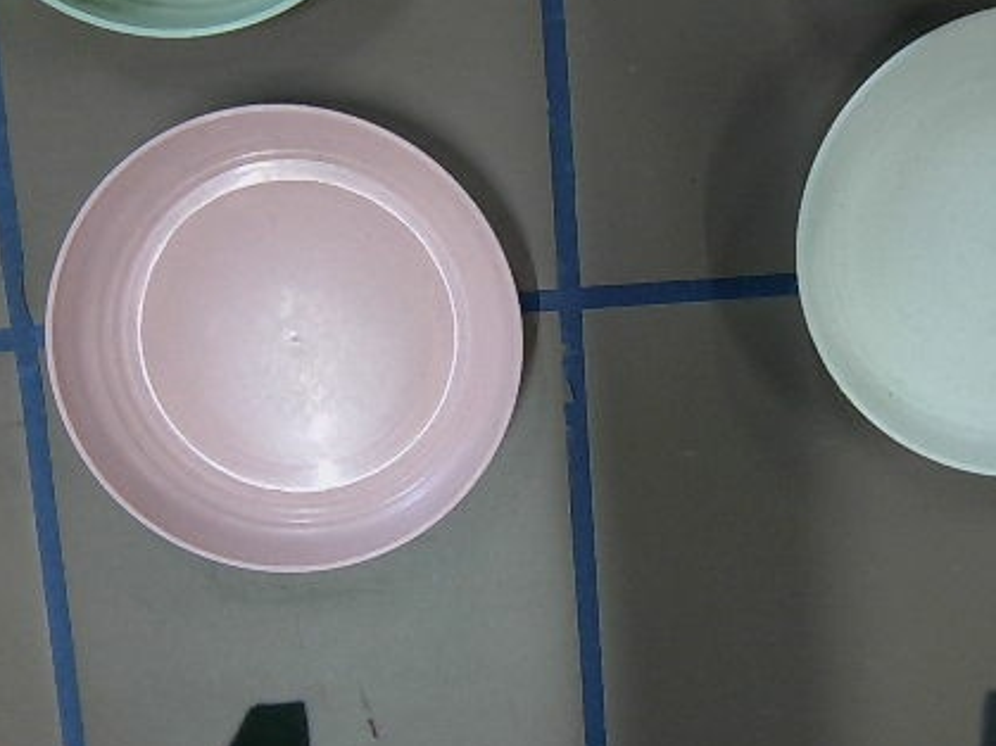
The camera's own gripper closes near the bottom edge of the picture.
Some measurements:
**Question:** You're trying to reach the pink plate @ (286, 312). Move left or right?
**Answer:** left

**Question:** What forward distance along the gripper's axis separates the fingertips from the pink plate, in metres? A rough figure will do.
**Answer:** 0.34

